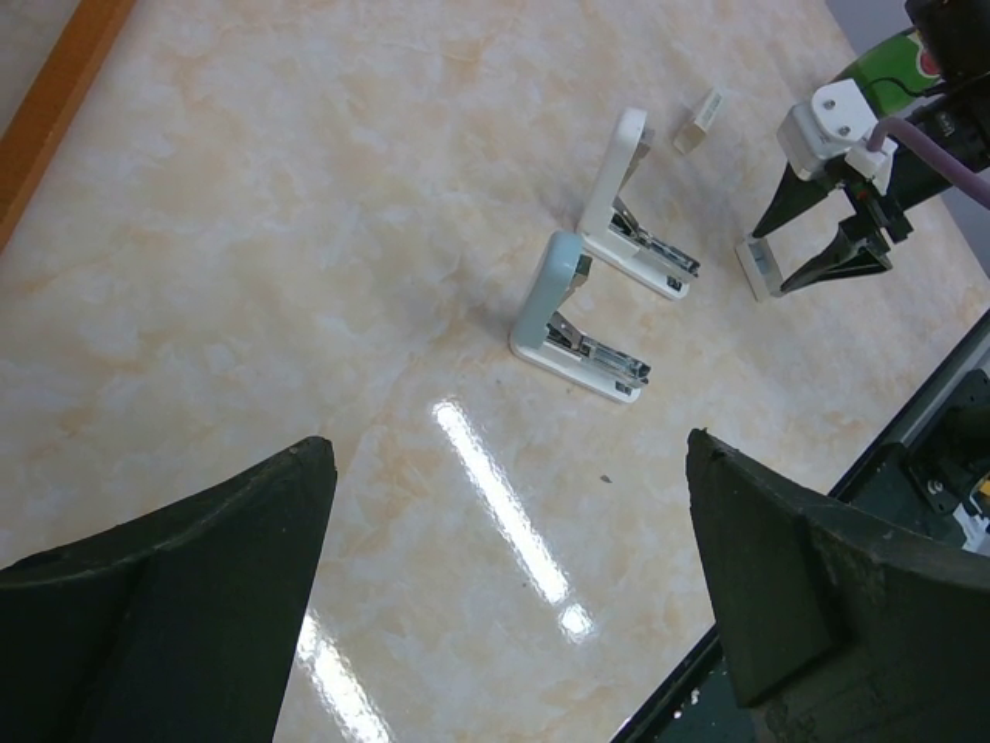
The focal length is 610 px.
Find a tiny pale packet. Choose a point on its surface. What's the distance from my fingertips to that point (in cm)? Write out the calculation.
Where the fingertips would meet: pixel (506, 450), depth ~ 14.9 cm
Tiny pale packet: pixel (709, 116), depth ~ 52.1 cm
Forward = object depth - fingertip depth = 52.1 - 14.9 = 37.2 cm
Right of the fingertips ~ 17.8 cm
Down from the fingertips ~ -24.1 cm
Total distance = sqrt(forward**2 + right**2 + down**2) = sqrt(37.2**2 + 17.8**2 + (-24.1)**2) = 47.8 cm
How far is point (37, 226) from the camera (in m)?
0.308
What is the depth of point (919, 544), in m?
0.081
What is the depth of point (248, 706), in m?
0.102
